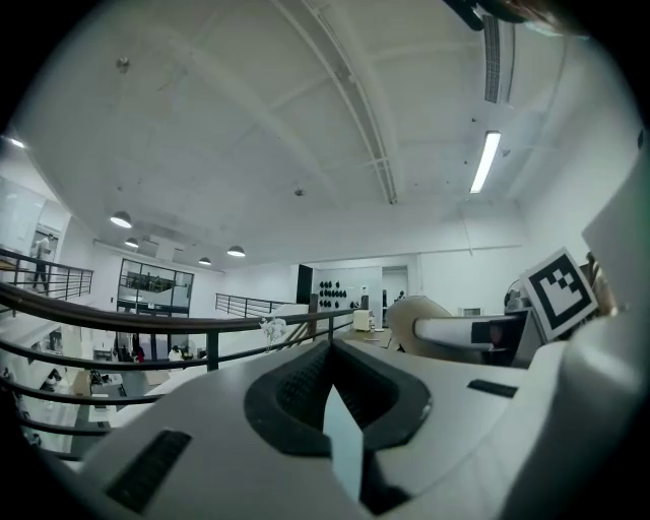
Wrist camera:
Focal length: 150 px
viewer distance to the surface at (324, 156):
8.2 ft
closest to lens, the surface at (363, 165) or the surface at (454, 282):
the surface at (363, 165)
farther-by the surface at (286, 239) vs the surface at (221, 160):
7.1 ft
closer to viewer the surface at (391, 288) vs the surface at (225, 216):
the surface at (225, 216)
direct distance the surface at (324, 156)–the surface at (286, 239):
8.8 ft
